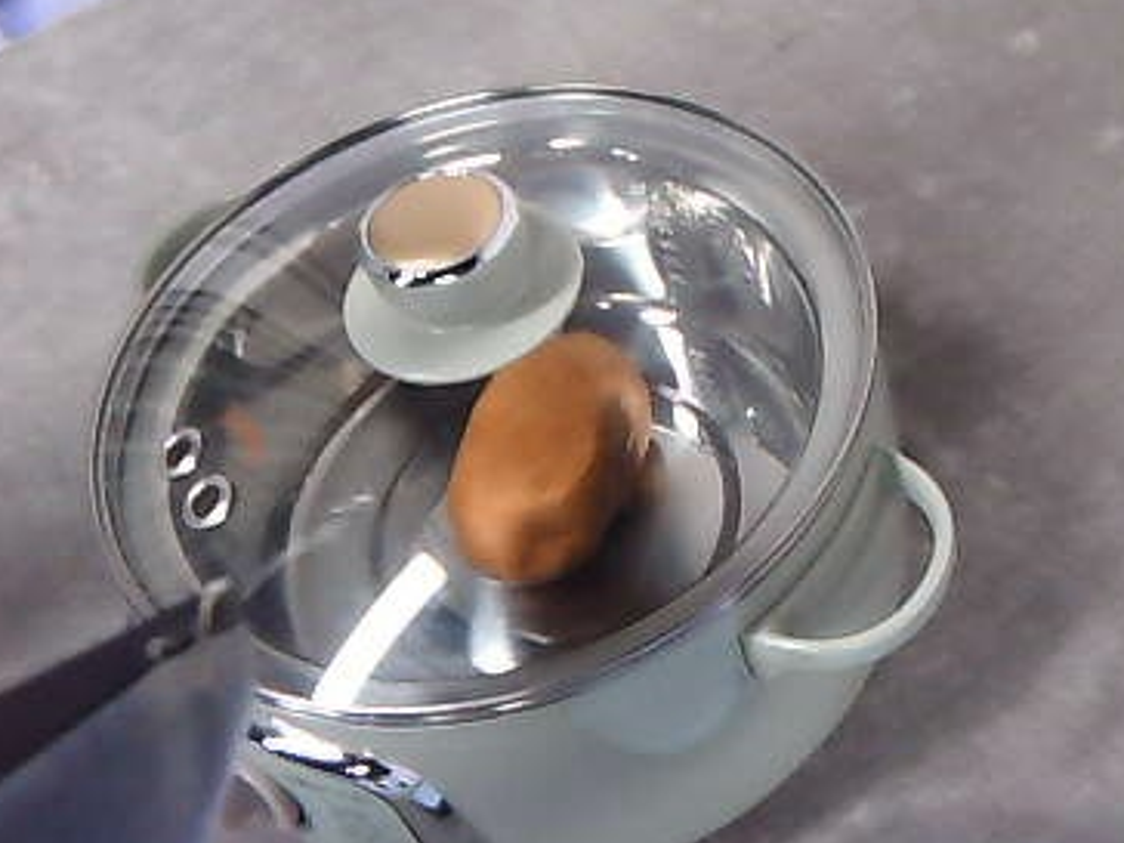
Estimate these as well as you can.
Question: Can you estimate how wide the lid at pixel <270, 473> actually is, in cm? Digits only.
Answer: 23.2

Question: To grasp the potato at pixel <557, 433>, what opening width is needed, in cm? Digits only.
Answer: 5.7

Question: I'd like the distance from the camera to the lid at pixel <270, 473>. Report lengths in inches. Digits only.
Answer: 18.3

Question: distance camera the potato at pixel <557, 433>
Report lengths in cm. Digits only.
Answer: 43.8

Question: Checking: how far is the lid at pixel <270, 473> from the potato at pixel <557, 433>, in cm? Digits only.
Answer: 10.4

